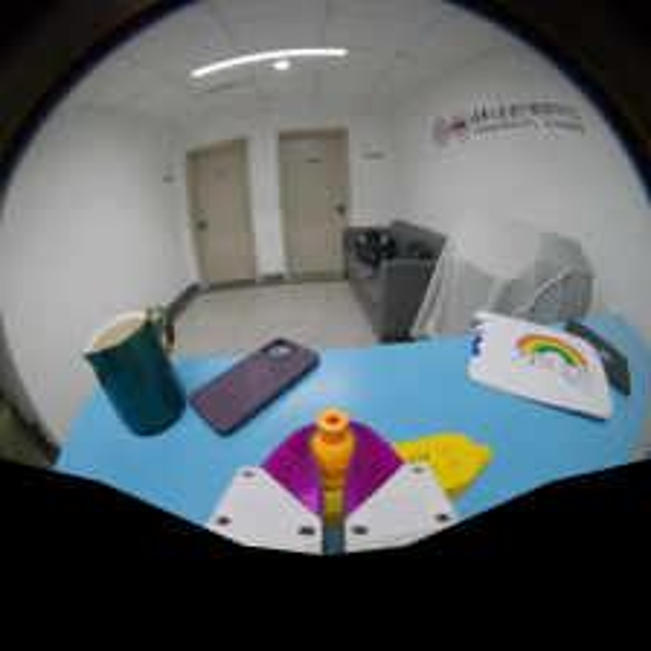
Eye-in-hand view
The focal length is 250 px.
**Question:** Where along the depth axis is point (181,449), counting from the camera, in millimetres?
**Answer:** 205 mm

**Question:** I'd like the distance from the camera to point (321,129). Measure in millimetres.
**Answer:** 2569 mm

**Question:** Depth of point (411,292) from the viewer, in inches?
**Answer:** 64.1 in

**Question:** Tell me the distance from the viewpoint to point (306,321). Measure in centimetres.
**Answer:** 241.3 cm

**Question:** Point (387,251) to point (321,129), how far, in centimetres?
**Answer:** 191.3 cm

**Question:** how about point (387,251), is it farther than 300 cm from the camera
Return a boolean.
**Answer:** false

